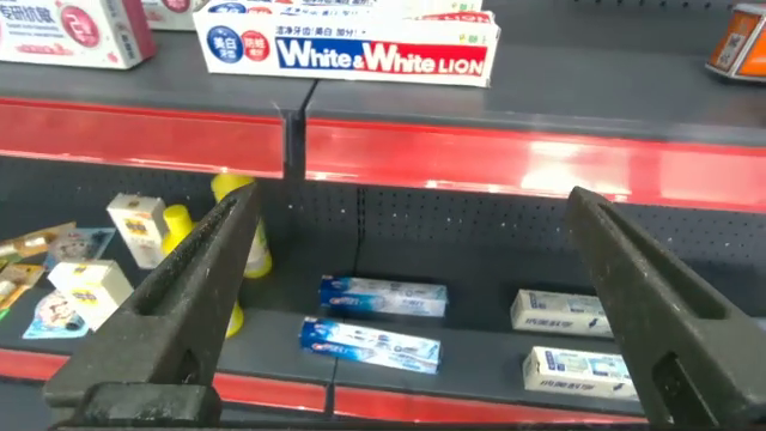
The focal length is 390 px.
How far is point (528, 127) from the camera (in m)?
0.250
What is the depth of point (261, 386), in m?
0.560
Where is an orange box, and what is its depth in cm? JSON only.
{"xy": [737, 59], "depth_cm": 30.2}
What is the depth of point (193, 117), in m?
0.263
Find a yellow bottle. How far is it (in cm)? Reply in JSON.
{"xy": [176, 216], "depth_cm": 45.5}
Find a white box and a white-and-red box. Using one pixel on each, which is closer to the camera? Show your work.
White box: at (546, 311), depth ≈ 57.9 cm
White-and-red box: at (320, 42), depth ≈ 27.8 cm
Depths: 27.8 < 57.9
Answer: white-and-red box
